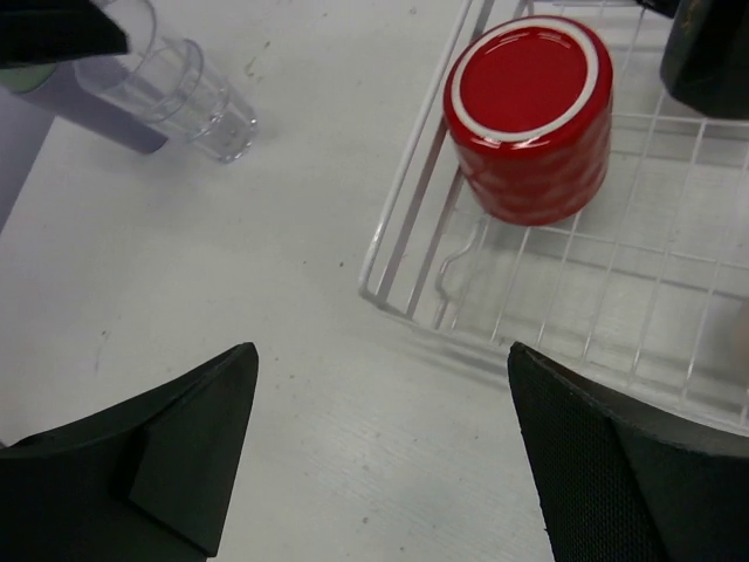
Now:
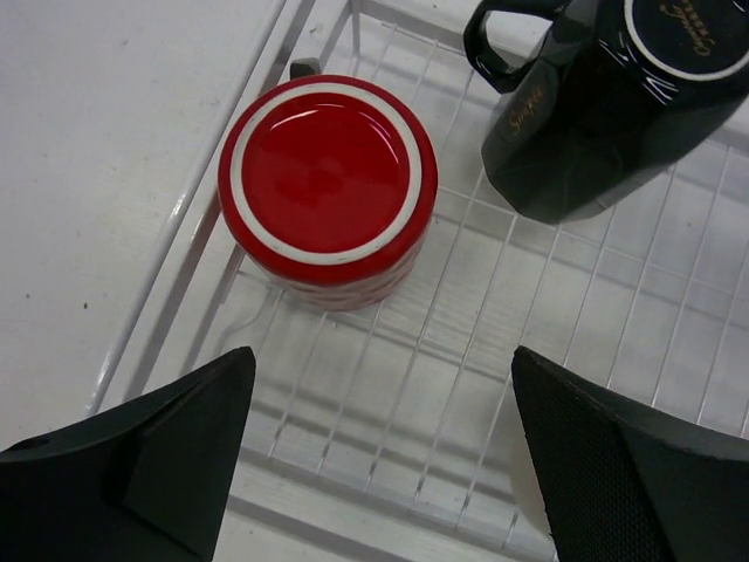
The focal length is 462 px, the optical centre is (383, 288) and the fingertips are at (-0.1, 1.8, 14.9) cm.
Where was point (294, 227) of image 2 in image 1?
[498, 119]
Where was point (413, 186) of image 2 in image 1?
[592, 72]
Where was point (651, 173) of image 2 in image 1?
out of view
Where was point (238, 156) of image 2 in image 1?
[458, 78]
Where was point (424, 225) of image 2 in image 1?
[604, 104]
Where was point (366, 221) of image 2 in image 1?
[555, 105]
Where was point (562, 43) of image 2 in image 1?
out of view
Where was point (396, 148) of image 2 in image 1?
[576, 52]
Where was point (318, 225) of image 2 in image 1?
[517, 114]
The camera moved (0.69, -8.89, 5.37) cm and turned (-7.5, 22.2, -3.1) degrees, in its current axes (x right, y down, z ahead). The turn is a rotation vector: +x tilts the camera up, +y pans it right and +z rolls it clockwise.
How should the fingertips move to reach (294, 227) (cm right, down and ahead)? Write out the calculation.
Same point in image 1: (498, 119)
Lens distortion: small
With the camera's turn undone = (498, 119) rotated by (7.5, -22.2, 3.1) degrees = (328, 53)
Shift in y = 53 − 227 = -174 px
Pixels from centre = 53 − 288 = -235 px
Depth = (focal length × move down − pixels from centre × move ahead) ÷ shift = (462 × (-8.89) − (-235) × 5.37) ÷ (-174) = (-4107.18 − (-1261.95)) ÷ (-174) = -2845.23 ÷ (-174) = 16.4 cm
Right of the camera = (x − centre x) × depth ÷ focal length = (294 − 383) × 16.4 ÷ 462 = -3.2 cm
Down from the camera = (y − centre y) × depth ÷ focal length = (227 − 288) × 16.4 ÷ 462 = -2.2 cm
From the fingertips = (right, down, depth) − fingertips = (-3.2, -2.2, 16.4) − (-0.1, 1.8, 14.9) = (-3.1, -4.0, 1.5) cm
Between the fingers? no
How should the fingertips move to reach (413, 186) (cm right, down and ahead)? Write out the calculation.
Same point in image 1: (592, 72)
Lens distortion: small
With the camera's turn undone = (592, 72) rotated by (7.5, -22.2, 3.1) degrees = (419, 25)
Shift in y = 25 − 186 = -161 px
Pixels from centre = 25 − 288 = -263 px
Depth = (focal length × move down − pixels from centre × move ahead) ÷ shift = (462 × (-8.89) − (-263) × 5.37) ÷ (-161) = (-4107.18 − (-1412.31)) ÷ (-161) = -2694.87 ÷ (-161) = 16.7 cm
Right of the camera = (x − centre x) × depth ÷ focal length = (413 − 383) × 16.7 ÷ 462 = 1.1 cm
Down from the camera = (y − centre y) × depth ÷ focal length = (186 − 288) × 16.7 ÷ 462 = -3.7 cm
From the fingertips = (right, down, depth) − fingertips = (1.1, -3.7, 16.7) − (-0.1, 1.8, 14.9) = (1.2, -5.5, 1.8) cm
Between the fingers? no
